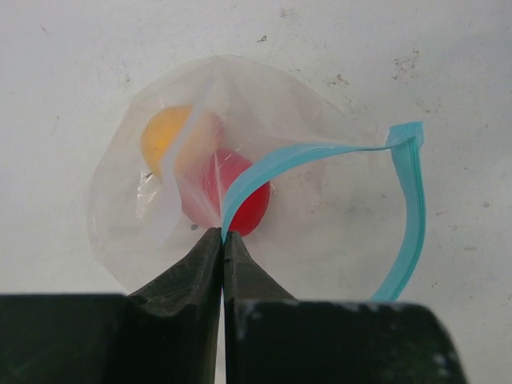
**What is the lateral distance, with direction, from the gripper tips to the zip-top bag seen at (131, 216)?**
left by 11.3 centimeters

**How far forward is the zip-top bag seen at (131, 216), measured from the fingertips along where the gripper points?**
approximately 14.3 centimeters

